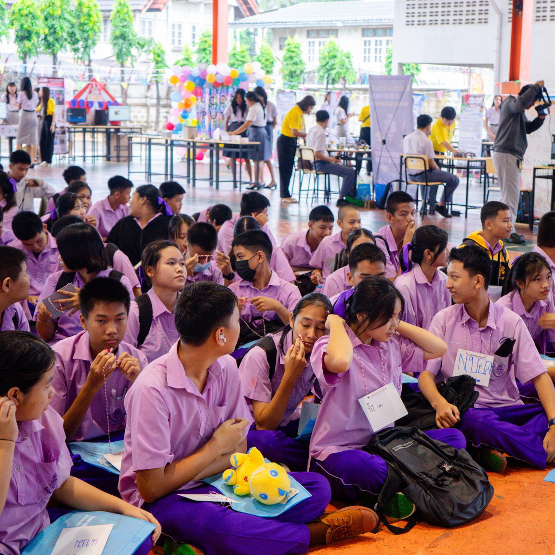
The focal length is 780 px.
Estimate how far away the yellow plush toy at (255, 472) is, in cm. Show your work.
Endpoints: (230, 456), (288, 499)
Actual size ≈ 22.1 cm
Size in the image = √((288 − 230)² + (499 − 456)²) = 72 px
Depth = focal length × actual size ÷ size in the image = 780 × 22.1 ÷ 72 = 239.4 cm
